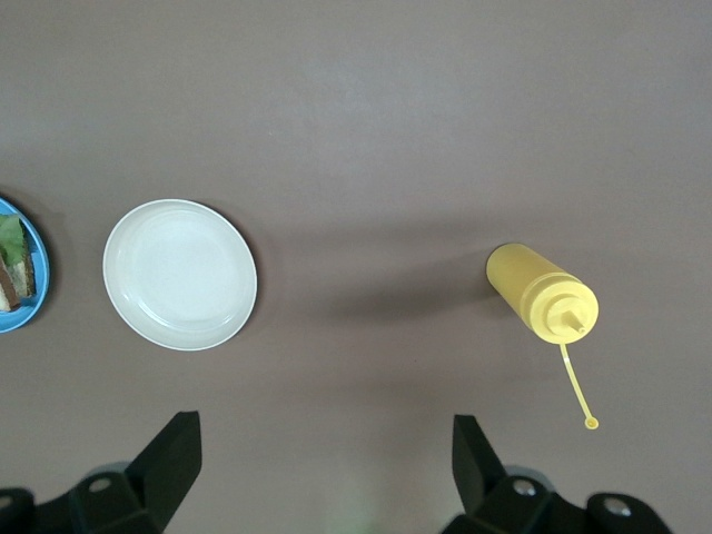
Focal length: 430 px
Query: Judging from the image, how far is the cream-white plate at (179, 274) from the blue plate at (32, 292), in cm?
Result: Around 20.1 centimetres, point to point.
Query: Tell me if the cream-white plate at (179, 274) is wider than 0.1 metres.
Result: Yes.
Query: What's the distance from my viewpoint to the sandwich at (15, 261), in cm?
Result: Looks like 54.9 centimetres.
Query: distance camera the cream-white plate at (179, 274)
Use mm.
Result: It's roughly 561 millimetres from the lens.
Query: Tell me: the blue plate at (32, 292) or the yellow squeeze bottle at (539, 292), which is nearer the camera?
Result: The yellow squeeze bottle sits closer.
